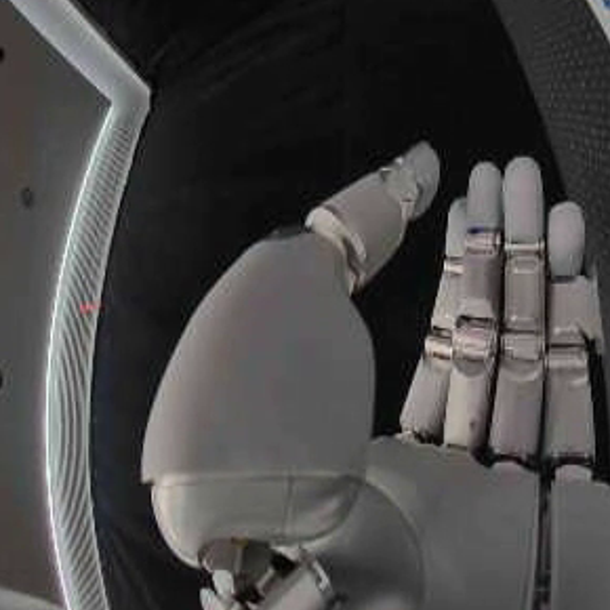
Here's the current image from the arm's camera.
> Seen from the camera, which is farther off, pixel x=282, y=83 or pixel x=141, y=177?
Pixel x=141, y=177.
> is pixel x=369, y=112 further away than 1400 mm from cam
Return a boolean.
False
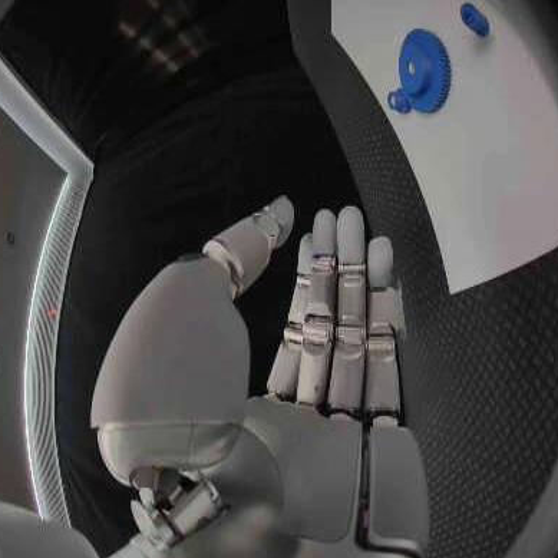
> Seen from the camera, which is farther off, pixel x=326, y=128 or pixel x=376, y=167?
Pixel x=326, y=128.
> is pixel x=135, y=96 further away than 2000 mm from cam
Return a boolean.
False
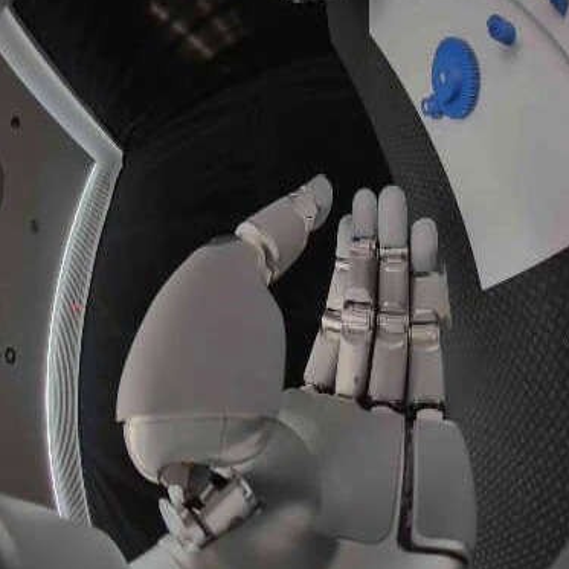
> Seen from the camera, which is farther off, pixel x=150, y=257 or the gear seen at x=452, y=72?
Pixel x=150, y=257.
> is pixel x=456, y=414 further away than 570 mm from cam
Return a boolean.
False
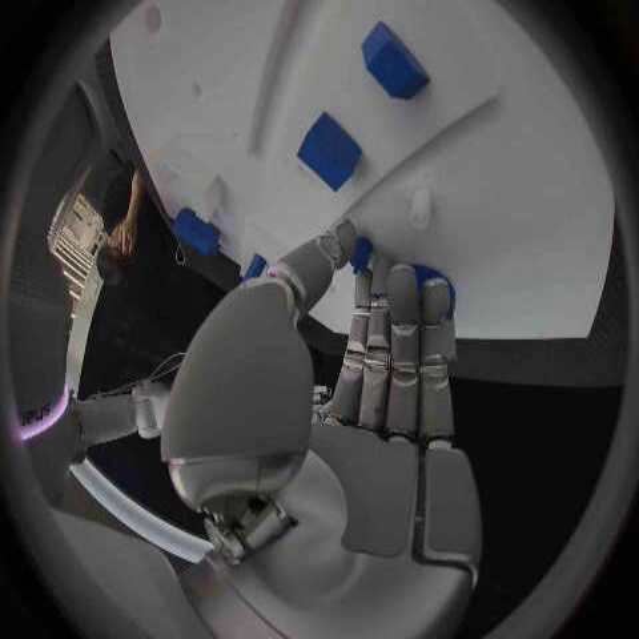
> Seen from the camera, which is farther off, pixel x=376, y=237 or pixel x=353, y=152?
Pixel x=376, y=237.
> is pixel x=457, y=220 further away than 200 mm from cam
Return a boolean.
False
